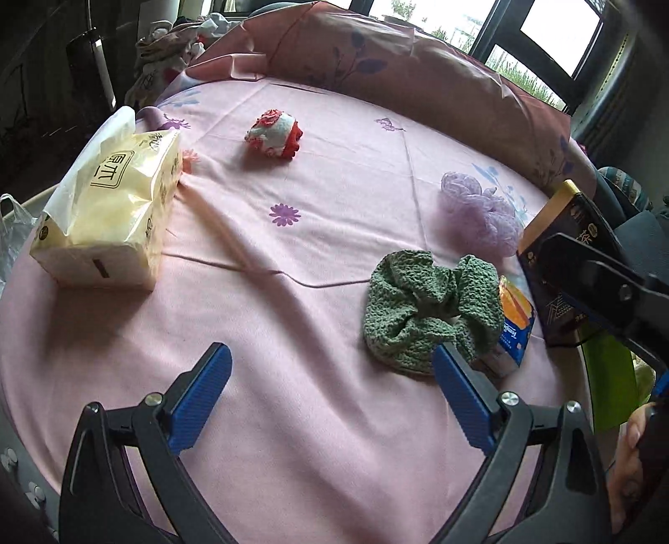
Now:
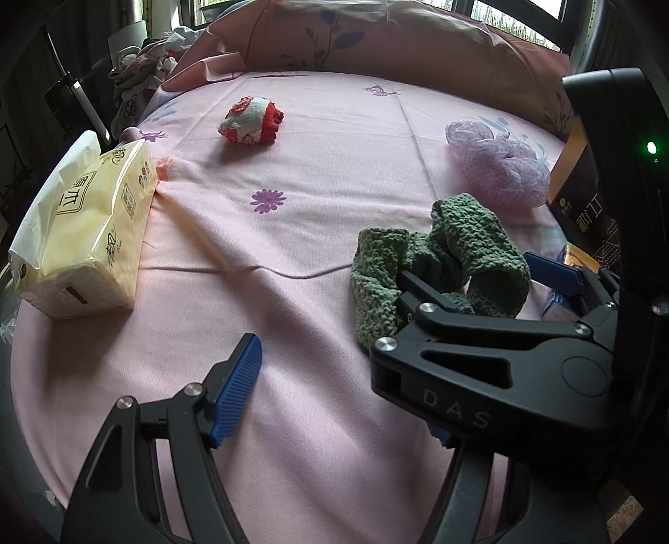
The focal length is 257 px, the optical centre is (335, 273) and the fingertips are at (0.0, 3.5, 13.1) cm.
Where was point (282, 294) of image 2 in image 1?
[297, 297]
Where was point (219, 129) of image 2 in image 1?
[246, 136]
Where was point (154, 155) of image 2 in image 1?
[181, 146]
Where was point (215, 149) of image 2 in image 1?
[237, 153]
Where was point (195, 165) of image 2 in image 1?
[218, 164]
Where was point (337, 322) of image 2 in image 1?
[337, 326]
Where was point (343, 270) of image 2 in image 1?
[345, 286]
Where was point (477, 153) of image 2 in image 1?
[464, 205]
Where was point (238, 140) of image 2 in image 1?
[262, 151]
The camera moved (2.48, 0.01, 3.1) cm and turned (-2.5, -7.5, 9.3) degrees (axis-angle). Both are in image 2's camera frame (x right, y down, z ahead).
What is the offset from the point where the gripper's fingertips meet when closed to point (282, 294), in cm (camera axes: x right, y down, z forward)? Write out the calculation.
In image 1: (297, 297)
Lens distortion: small
Without the rotation = (297, 297) rotated by (2.5, 7.5, -9.3) degrees = (334, 289)
Disparity in x = 334 - 282 = 52 px
Pixels from centre = 334 - 335 = -1 px
Depth = (focal length × move right - pixels from centre × move ahead) / disparity = (257 × 2.48 - (-1) × 3.1) / 52 = (637.36 - (-3.1)) / 52 = 640.46 / 52 = 12.3 cm
Right of the camera = (x - centre x) × depth / focal length = (282 - 335) × 12.3 / 257 = -2.5 cm
Down from the camera = (y - centre y) × depth / focal length = (294 - 273) × 12.3 / 257 = 1.0 cm
Offset = (right, down, depth) - fingertips = (-2.5, 1.0, 12.3) - (0.0, 3.5, 13.1) = (-2.5, -2.5, -0.8) cm
Between the fingers? no
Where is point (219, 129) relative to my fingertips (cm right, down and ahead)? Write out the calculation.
In image 1: (246, 136)
Lens distortion: too large to triangulate
Estimated depth ≈ 18.5 cm
Right of the camera ≈ -10.3 cm
Down from the camera ≈ -12.8 cm
Offset = (right, down, depth) - fingertips = (-10.3, -12.8, 18.5) - (0.0, 3.5, 13.1) = (-10.3, -16.3, 5.4) cm
Between the fingers? no
